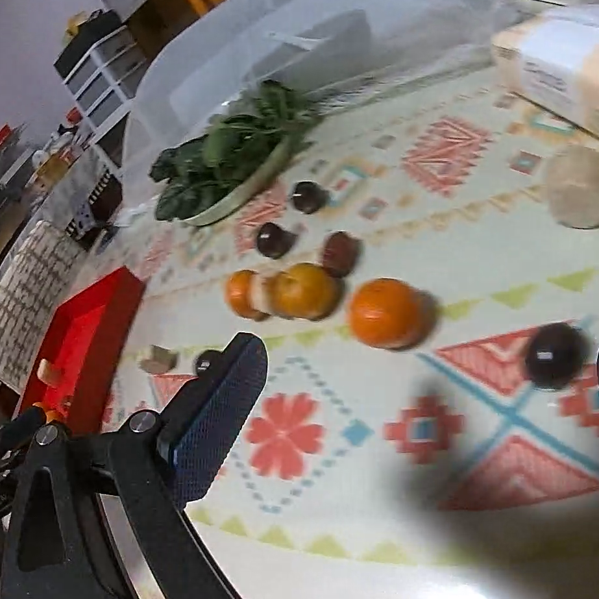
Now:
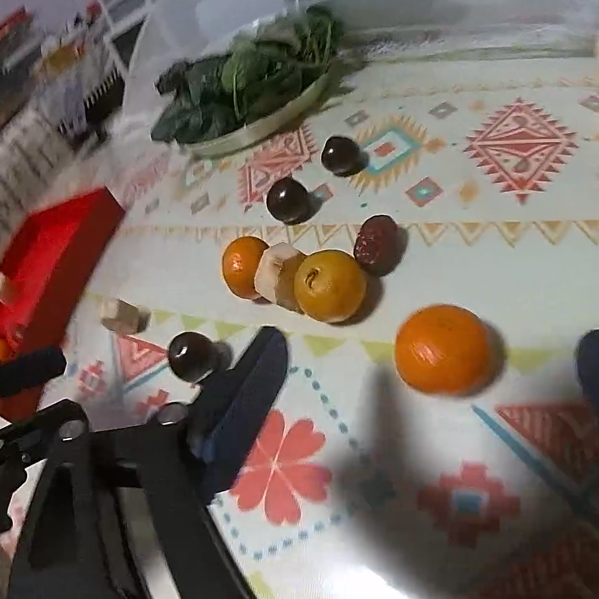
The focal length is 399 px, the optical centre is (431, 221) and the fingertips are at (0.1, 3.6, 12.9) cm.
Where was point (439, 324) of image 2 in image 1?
[373, 292]
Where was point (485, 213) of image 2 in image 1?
[419, 212]
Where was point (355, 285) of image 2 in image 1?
[322, 285]
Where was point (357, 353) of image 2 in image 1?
[333, 336]
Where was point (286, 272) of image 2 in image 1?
[272, 287]
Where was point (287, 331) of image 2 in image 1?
[282, 334]
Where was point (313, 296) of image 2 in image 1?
[291, 297]
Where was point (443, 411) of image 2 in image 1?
[397, 362]
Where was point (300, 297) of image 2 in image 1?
[283, 302]
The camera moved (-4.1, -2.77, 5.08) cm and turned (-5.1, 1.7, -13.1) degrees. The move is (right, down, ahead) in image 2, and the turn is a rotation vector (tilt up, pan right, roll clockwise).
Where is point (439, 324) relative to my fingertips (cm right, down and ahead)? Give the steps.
Match in image 1: (373, 292)
Lens distortion: small
Corrected for the turn = (373, 292) rotated by (5.1, -1.7, 13.1) degrees = (351, 240)
Disparity in x = 351 - 439 = -88 px
Pixels from centre = 351 - 431 = -80 px
Depth = (focal length × move right - pixels from centre × move ahead) / disparity = (399 × (-4.1) - (-80) × 5.08) / (-88) = (-1635.9 - (-406.4)) / (-88) = -1229.5 / (-88) = 14.0 cm
Right of the camera = (x - centre x) × depth / focal length = (439 - 431) × 14.0 / 399 = 0.3 cm
Down from the camera = (y - centre y) × depth / focal length = (324 - 221) × 14.0 / 399 = 3.6 cm
From the fingertips = (right, down, depth) - fingertips = (0.3, 3.6, 14.0) - (0.1, 3.6, 12.9) = (0.2, 0.0, 1.1) cm
If I closed now, would that point be between the fingertips? maybe
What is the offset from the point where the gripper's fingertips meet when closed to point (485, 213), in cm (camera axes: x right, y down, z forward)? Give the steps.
Match in image 1: (419, 212)
Lens distortion: small
Corrected for the turn = (419, 212) rotated by (5.1, -1.7, 13.1) degrees = (414, 173)
Disparity in x = 414 - 485 = -71 px
Pixels from centre = 414 - 431 = -17 px
Depth = (focal length × move right - pixels from centre × move ahead) / disparity = (399 × (-4.1) - (-17) × 5.08) / (-71) = (-1635.9 - (-86.36)) / (-71) = -1549.54 / (-71) = 21.8 cm
Right of the camera = (x - centre x) × depth / focal length = (485 - 431) × 21.8 / 399 = 3.0 cm
Down from the camera = (y - centre y) × depth / focal length = (213 - 221) × 21.8 / 399 = -0.4 cm
From the fingertips = (right, down, depth) - fingertips = (3.0, -0.4, 21.8) - (0.1, 3.6, 12.9) = (2.9, -4.0, 8.9) cm
If I closed now, would that point be between the fingertips? no
